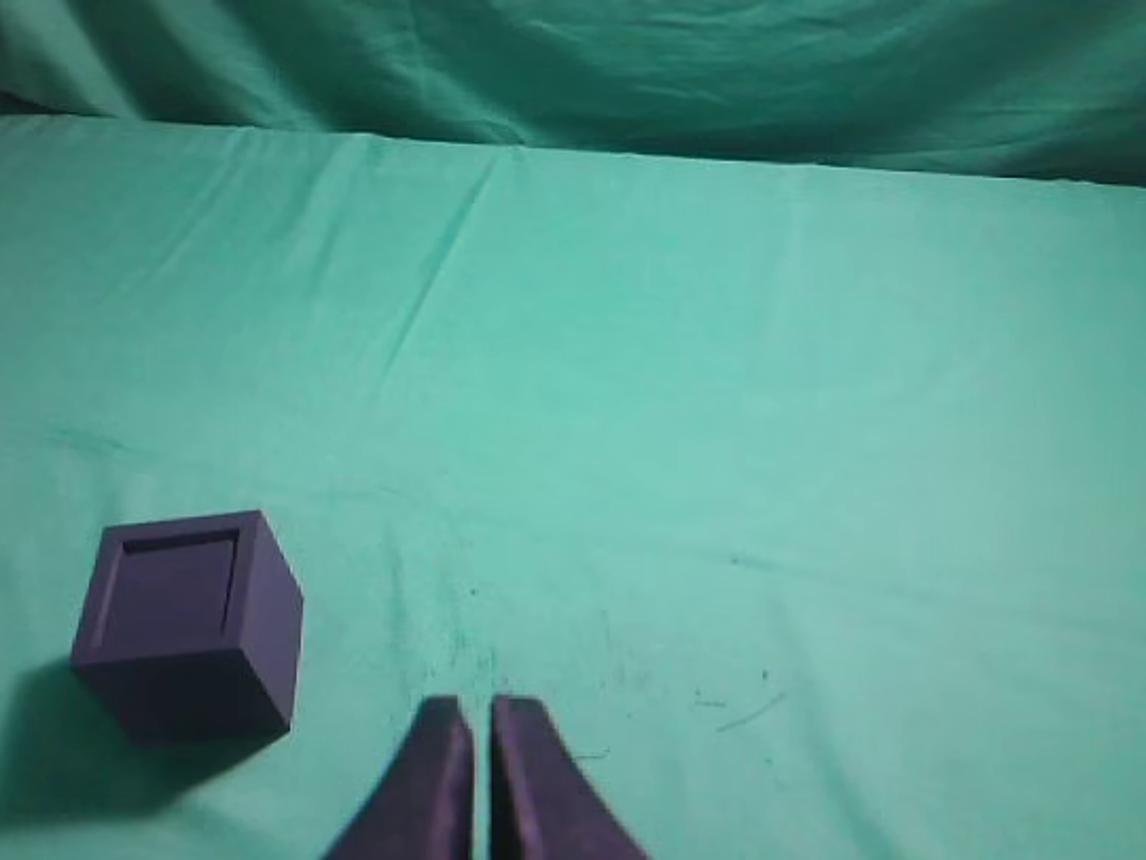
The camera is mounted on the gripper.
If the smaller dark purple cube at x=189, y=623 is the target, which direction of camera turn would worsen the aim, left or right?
right
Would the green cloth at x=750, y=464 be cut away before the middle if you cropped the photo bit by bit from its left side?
no
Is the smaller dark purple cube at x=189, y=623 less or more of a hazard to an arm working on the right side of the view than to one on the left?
less
